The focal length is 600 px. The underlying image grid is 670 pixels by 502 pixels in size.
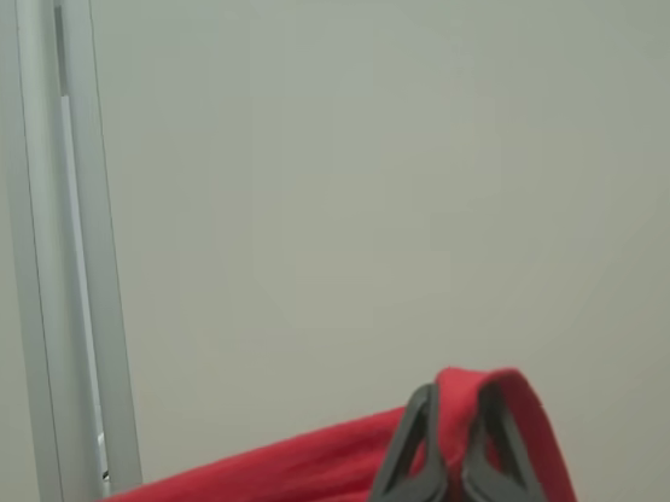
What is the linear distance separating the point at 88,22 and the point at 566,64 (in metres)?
0.332

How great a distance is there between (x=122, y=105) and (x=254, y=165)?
11.0 centimetres

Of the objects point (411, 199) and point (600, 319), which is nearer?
point (600, 319)

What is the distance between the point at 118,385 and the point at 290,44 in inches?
10.09

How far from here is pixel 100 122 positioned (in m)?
0.468

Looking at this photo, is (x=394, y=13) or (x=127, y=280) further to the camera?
(x=127, y=280)

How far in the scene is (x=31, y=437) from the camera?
44.8 centimetres

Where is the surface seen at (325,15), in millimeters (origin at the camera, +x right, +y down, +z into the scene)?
(-4, -148, 411)

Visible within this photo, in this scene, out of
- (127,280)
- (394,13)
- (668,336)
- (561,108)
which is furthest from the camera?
(127,280)

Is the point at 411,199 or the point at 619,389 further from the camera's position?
the point at 411,199

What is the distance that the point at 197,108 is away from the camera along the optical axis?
1.454 feet

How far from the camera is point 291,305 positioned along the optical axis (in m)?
0.399

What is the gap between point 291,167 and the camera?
0.411 meters

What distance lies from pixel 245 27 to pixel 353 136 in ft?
0.347

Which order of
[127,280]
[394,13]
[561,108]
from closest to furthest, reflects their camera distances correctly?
[561,108] → [394,13] → [127,280]

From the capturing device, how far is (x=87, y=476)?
42.7cm

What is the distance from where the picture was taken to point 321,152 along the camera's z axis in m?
0.404

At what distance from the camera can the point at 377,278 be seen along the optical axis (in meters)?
0.379

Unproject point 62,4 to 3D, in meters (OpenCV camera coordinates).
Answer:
(-0.187, -0.170, 0.487)

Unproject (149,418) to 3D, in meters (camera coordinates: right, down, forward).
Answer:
(-0.126, 0.115, 0.425)

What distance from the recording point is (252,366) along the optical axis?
404 mm

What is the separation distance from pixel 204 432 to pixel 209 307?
0.278ft

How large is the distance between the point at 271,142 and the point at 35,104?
0.614 feet
